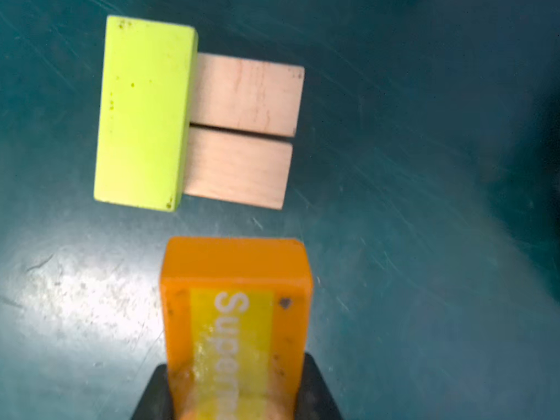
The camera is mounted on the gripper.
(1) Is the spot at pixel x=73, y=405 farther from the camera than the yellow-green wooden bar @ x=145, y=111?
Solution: yes
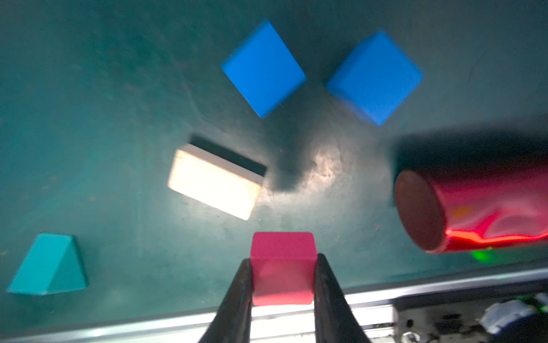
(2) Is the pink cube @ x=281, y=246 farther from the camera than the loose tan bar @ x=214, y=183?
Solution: no
